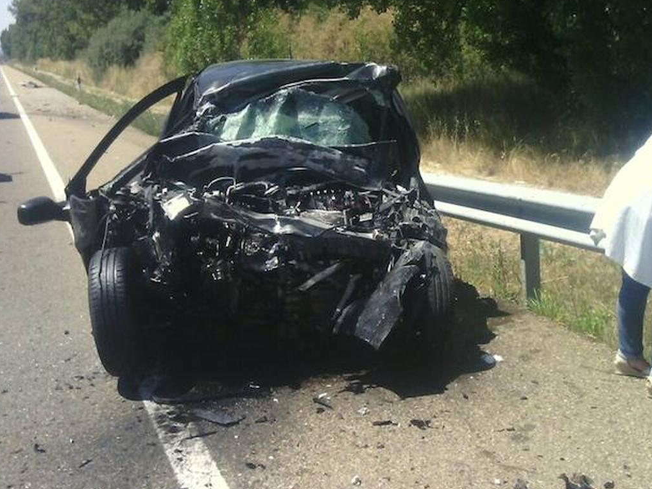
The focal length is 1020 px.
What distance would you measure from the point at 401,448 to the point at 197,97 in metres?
3.09

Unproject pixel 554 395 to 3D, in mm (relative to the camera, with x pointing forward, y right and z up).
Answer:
(5193, 1163, -770)

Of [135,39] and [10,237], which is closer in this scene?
[10,237]

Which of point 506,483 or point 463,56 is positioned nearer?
point 506,483

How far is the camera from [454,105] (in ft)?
57.0

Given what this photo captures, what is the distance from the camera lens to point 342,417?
5002 millimetres

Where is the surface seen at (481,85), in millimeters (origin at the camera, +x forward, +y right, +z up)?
(18359, 2815, 2873)

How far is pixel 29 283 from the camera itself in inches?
325

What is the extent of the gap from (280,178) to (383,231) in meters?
0.78

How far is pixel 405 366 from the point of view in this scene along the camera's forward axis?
570 centimetres

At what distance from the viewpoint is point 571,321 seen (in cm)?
637

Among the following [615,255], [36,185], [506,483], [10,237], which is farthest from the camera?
[36,185]

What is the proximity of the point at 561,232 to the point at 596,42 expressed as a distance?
7.99 metres

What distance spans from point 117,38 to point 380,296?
158 feet

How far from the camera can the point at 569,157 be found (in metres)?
13.3

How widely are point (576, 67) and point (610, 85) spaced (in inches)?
20.9

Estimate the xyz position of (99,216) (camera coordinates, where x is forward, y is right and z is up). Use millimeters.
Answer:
(5903, -1306, 161)

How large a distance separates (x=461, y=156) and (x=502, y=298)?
7.48m

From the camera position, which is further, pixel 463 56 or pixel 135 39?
pixel 135 39

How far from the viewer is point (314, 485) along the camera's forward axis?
13.9 feet

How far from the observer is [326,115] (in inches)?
258

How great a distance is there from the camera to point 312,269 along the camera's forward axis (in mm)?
5367

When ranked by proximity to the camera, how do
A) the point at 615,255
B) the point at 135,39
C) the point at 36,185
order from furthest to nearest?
the point at 135,39, the point at 36,185, the point at 615,255
